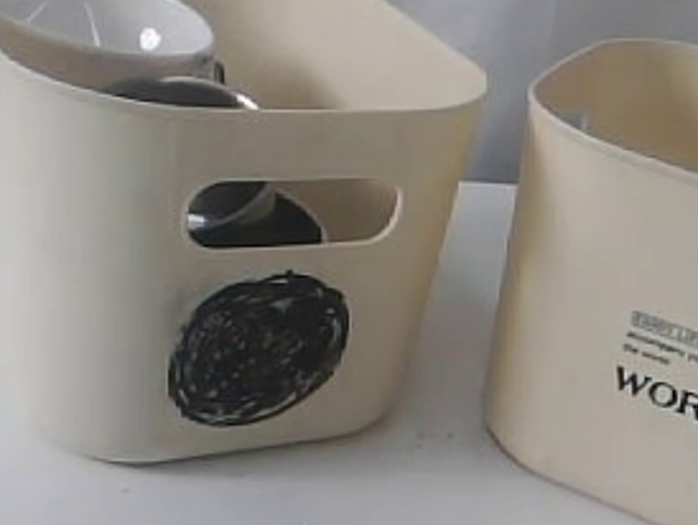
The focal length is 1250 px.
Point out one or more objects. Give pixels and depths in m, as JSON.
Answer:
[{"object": "circle bin", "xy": [248, 342], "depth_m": 0.435}]

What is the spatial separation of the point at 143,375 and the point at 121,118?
0.313 ft

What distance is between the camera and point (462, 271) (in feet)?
2.225

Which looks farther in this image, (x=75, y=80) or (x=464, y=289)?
(x=464, y=289)

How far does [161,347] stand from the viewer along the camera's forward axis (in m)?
0.423

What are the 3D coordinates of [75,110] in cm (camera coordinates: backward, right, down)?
(-38.1, -8.1, -4.5)

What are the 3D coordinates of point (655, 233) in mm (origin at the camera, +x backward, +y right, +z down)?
(-415, 102, -10)

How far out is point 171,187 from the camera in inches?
15.39

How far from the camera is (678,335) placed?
426 mm

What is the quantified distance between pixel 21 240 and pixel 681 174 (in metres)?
0.217

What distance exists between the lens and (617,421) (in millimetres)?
454

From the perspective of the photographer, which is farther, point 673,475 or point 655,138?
point 655,138

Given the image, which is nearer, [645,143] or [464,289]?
[645,143]

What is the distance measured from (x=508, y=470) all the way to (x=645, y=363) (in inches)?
3.30

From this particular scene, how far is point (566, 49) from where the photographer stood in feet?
2.656

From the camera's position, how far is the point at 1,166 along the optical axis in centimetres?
41.8

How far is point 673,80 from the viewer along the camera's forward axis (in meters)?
0.565

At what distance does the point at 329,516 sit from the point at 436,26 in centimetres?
42.1
